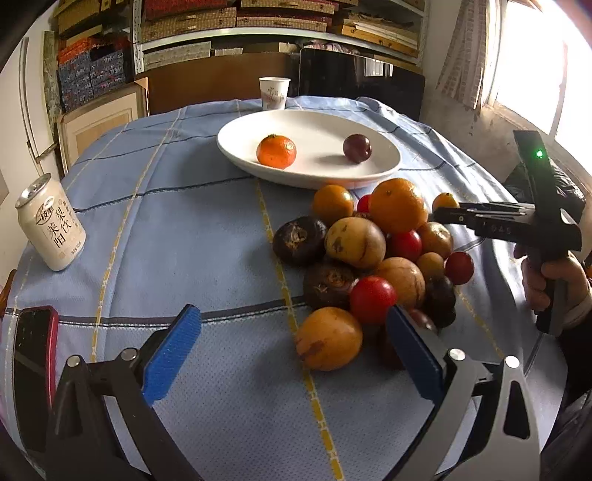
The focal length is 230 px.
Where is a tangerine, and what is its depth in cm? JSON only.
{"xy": [276, 151], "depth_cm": 23.8}
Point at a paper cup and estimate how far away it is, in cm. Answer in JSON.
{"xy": [273, 93], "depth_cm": 43.4}
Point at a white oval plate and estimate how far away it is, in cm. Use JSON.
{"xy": [333, 178], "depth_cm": 20.6}
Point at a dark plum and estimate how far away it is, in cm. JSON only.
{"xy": [356, 148], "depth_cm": 27.6}
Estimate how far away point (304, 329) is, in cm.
12.6
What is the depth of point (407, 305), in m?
0.136
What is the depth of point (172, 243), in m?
0.189
